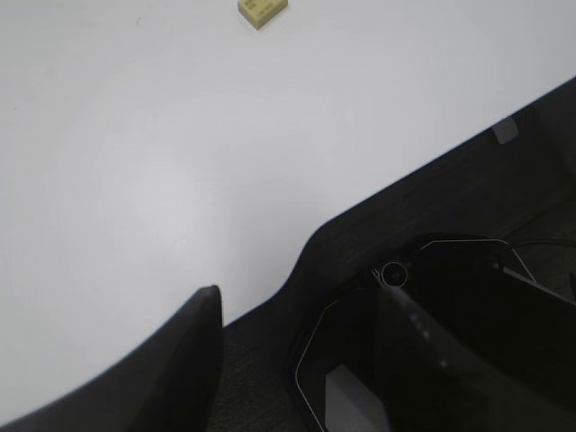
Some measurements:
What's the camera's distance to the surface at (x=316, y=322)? 93.6 cm
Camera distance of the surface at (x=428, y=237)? 103.8 cm
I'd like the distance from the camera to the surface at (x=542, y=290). 61.7 cm
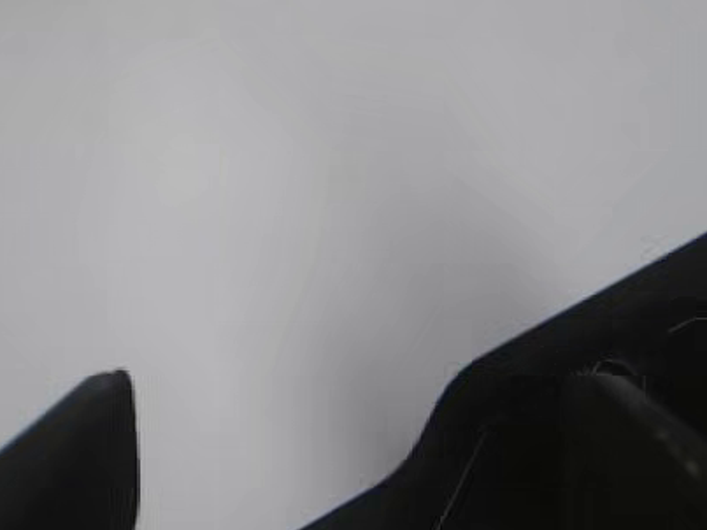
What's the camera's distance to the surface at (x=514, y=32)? 38.6 cm
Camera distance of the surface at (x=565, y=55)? 38.4 cm
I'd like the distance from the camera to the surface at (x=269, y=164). 38.0 cm
